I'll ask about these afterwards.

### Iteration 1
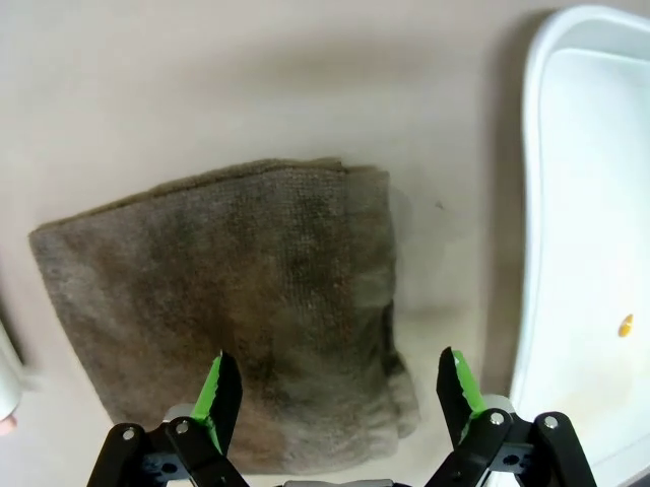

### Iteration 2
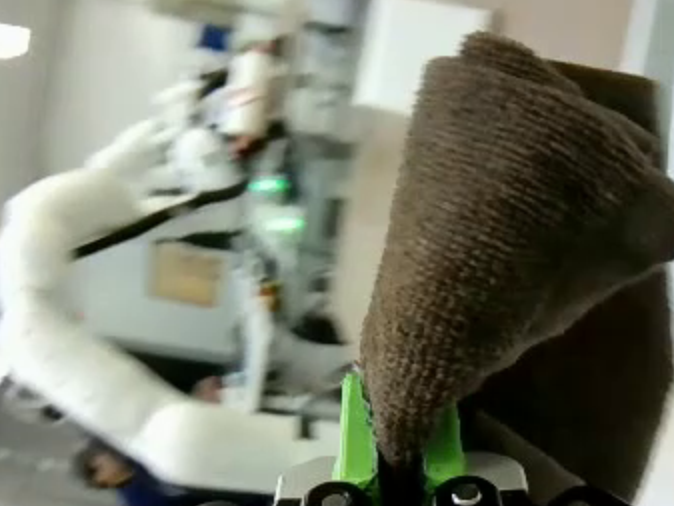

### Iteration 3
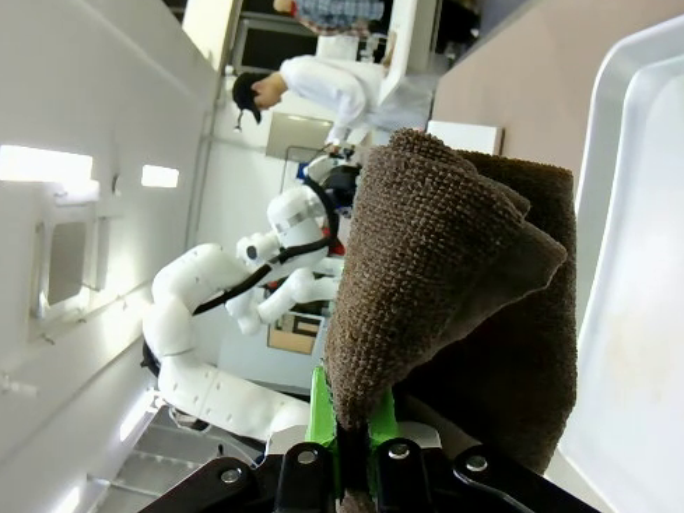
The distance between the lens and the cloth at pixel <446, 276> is 10.7 centimeters.
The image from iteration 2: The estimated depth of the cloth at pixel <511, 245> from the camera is 10.7 centimeters.
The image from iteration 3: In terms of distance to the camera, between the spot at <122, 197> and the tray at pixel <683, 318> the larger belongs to the spot at <122, 197>.
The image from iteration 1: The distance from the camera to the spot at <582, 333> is 17.1 centimeters.
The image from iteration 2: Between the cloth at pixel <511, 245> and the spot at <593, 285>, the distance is 1.7 centimeters.
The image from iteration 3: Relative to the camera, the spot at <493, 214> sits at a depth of 10.6 centimeters.
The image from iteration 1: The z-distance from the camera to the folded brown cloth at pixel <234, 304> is 14.5 centimeters.
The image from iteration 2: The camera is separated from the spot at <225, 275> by 325.0 centimeters.
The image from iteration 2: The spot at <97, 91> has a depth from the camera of 509.3 centimeters.
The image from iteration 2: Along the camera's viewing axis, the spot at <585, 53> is 44.4 centimeters out.
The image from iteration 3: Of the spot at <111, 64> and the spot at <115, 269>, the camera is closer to the spot at <111, 64>.
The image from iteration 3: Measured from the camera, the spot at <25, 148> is 227.8 centimeters away.
